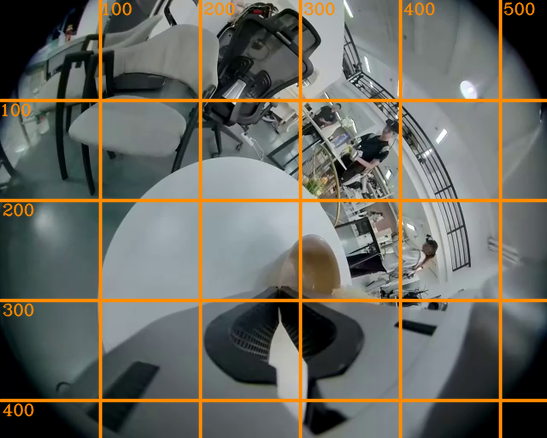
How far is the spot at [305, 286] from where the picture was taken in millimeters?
171
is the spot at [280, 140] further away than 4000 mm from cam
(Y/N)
N
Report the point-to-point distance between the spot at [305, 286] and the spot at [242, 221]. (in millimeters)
127
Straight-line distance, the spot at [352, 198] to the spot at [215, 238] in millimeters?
4440
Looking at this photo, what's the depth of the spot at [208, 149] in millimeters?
987
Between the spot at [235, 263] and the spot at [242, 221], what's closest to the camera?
spot at [235, 263]
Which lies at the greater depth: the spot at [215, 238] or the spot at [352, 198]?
spot at [352, 198]
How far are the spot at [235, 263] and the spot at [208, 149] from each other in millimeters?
1227
